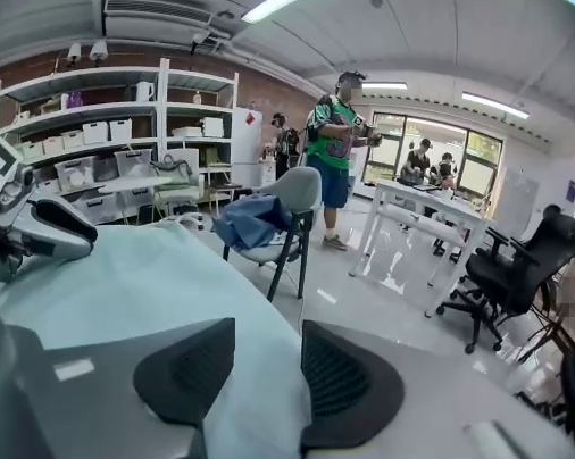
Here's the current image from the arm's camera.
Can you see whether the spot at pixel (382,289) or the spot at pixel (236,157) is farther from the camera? The spot at pixel (236,157)
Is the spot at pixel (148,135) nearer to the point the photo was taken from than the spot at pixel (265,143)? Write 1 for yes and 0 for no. 1
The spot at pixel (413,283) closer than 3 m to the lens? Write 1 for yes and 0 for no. 1
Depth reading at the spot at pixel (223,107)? Around 2.31 m
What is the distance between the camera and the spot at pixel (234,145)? Around 2.38 m
